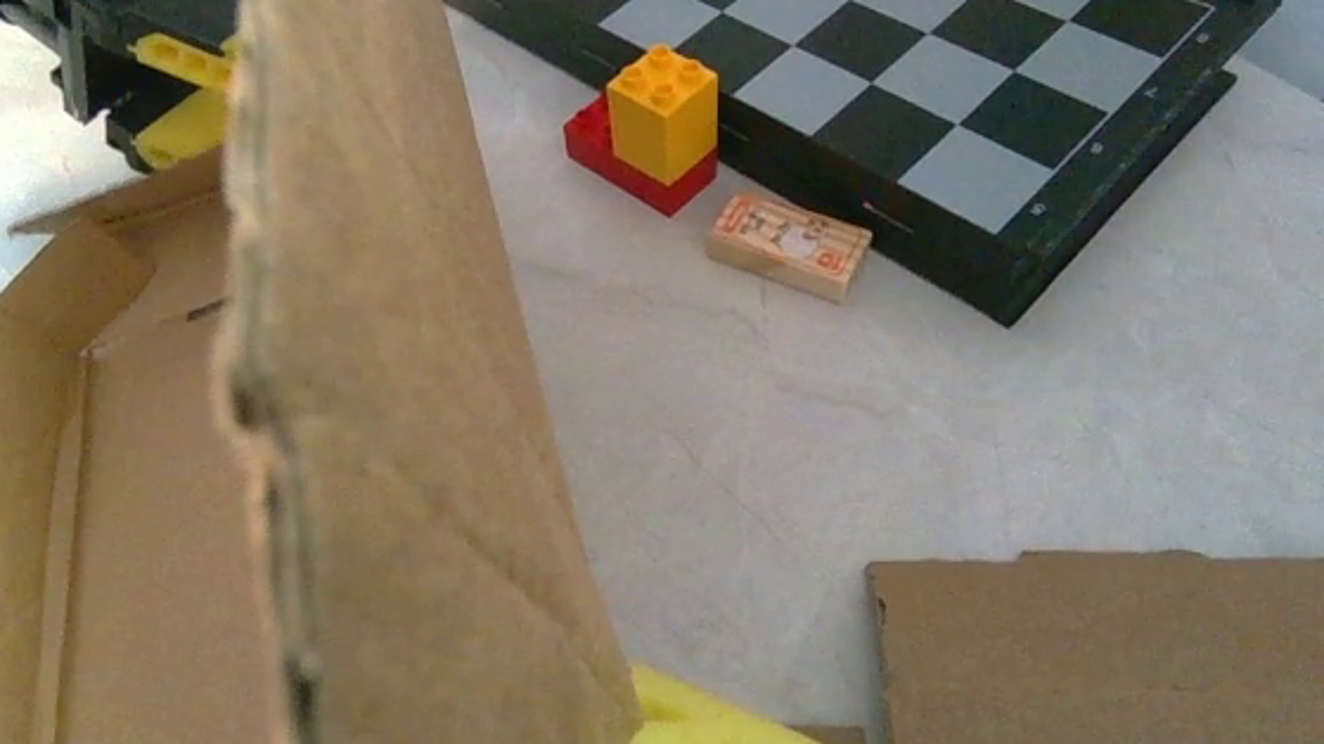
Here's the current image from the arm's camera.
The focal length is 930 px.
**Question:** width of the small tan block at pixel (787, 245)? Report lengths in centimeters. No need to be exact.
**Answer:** 3 cm

